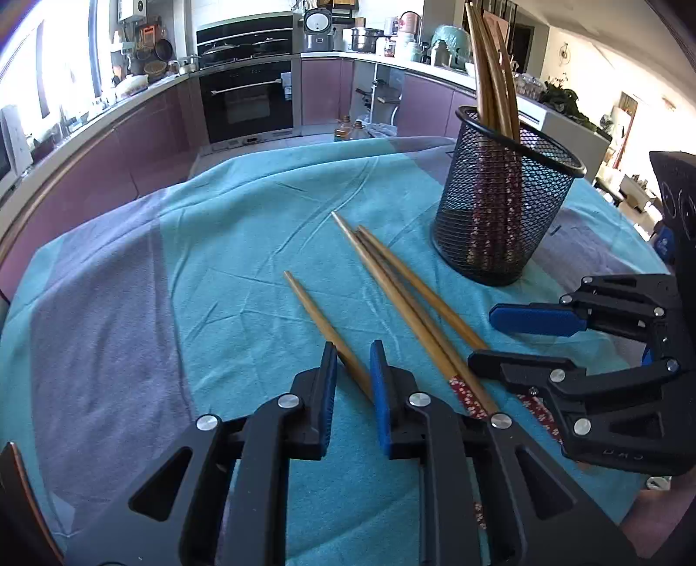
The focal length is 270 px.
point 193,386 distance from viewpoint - 0.110 metres
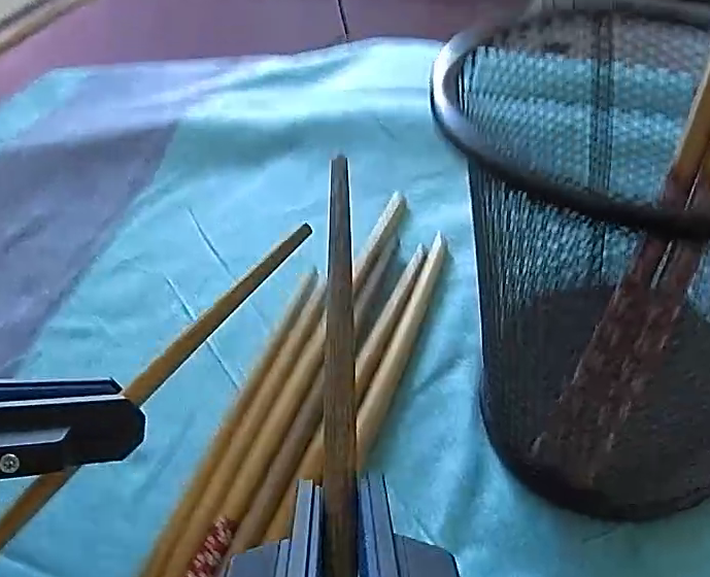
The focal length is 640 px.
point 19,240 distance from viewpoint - 0.293 metres
